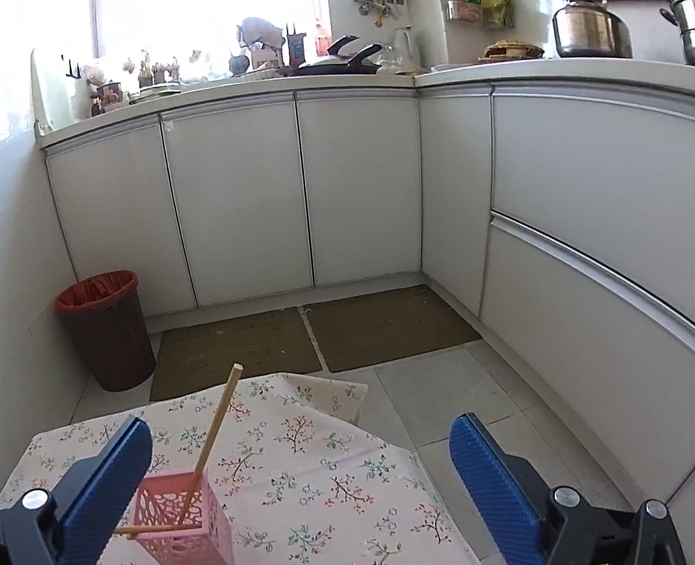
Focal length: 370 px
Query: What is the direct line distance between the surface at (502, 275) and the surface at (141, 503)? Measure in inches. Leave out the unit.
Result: 35.2
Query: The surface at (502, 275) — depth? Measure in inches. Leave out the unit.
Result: 35.3
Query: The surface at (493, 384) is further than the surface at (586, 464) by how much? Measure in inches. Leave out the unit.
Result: 10.7
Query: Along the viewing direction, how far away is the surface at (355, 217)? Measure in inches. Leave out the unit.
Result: 47.6
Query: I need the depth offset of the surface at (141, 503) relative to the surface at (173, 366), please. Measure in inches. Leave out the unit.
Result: -29.7
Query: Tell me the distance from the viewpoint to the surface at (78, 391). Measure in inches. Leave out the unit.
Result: 34.0
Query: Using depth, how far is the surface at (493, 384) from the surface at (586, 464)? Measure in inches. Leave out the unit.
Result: 13.4
